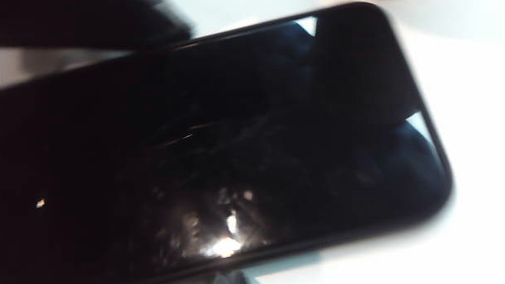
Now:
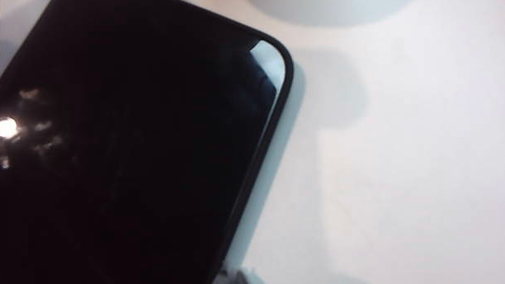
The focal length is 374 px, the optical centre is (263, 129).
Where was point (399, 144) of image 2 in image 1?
out of view
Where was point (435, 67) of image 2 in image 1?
out of view
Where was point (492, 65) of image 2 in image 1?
out of view
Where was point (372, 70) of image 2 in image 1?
out of view
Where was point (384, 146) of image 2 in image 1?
out of view
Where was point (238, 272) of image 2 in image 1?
moved
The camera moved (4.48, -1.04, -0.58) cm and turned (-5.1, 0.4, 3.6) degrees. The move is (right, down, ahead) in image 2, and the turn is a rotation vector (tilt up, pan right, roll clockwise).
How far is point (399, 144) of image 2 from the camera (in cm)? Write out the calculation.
Same point in image 1: out of view, so can't triangulate
Estimated depth ≈ 11.0 cm
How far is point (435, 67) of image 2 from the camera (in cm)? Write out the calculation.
Same point in image 1: out of view, so can't triangulate
Estimated depth ≈ 11.5 cm
